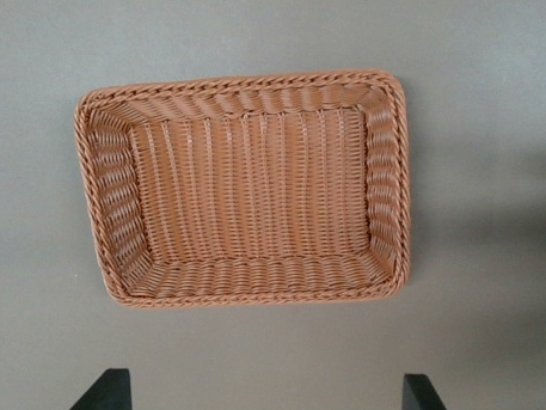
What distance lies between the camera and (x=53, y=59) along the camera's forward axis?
0.55 meters

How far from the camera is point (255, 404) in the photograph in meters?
0.62

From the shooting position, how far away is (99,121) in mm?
514

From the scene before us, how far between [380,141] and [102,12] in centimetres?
34.4

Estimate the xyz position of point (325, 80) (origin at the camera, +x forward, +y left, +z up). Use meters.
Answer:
(0.469, -0.053, 0.125)

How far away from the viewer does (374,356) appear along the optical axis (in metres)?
0.59

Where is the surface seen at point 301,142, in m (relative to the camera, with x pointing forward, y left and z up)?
(0.538, -0.034, 0.071)

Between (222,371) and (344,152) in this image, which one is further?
(222,371)

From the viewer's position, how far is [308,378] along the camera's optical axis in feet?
1.99

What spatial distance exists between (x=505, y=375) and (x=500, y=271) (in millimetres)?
147

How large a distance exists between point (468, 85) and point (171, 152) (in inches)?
13.76

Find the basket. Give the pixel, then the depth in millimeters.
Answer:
(102, 212), 523 millimeters

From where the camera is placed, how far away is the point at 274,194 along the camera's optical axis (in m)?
0.56

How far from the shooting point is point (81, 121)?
49.8 centimetres

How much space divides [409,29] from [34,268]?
0.55m

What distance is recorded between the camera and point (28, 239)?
1.976 feet

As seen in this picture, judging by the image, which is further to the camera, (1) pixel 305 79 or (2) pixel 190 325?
(2) pixel 190 325

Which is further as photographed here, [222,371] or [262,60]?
[222,371]
